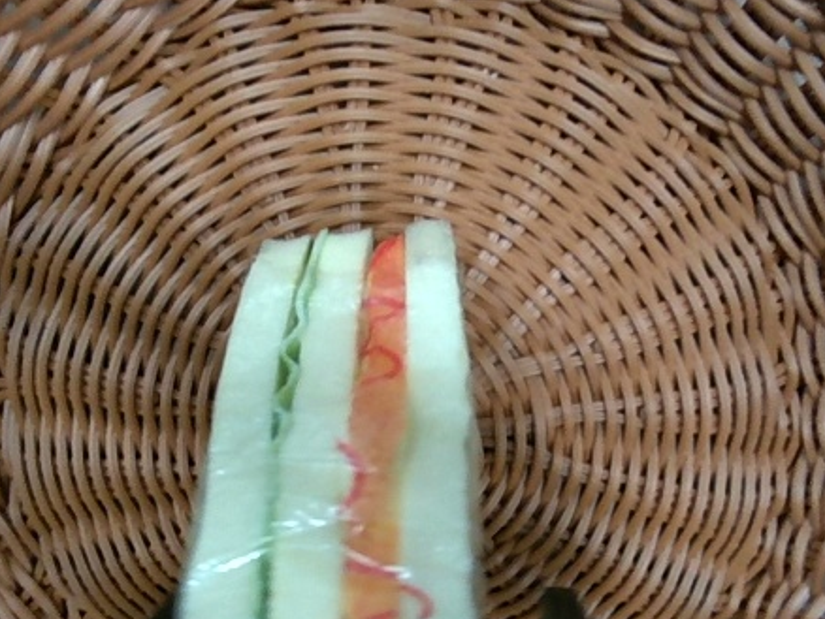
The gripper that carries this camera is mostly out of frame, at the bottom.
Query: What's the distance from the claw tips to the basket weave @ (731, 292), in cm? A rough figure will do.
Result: 12
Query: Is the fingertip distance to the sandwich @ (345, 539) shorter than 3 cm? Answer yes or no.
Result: no
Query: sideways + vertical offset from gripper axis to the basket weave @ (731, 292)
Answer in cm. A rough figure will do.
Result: right 9 and up 7
